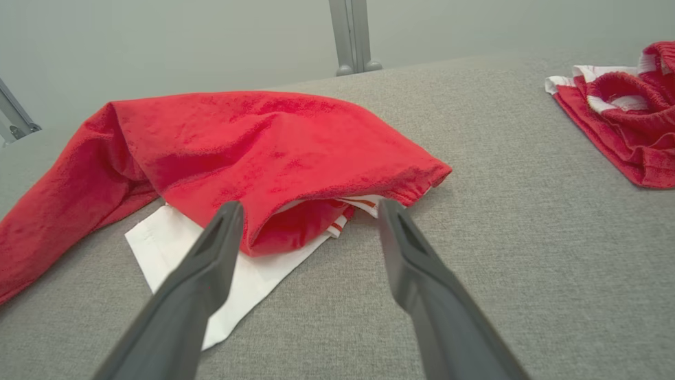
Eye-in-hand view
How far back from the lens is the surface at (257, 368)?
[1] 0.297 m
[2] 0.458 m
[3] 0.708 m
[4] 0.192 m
4
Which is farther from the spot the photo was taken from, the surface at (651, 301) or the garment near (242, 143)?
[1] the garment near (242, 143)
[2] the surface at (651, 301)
1
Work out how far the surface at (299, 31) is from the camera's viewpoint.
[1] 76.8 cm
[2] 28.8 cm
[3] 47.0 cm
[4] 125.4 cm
1
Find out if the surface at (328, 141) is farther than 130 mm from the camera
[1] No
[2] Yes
2
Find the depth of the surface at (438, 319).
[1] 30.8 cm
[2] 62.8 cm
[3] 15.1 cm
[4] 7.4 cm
4
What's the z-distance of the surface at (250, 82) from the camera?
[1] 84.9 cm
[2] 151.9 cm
1
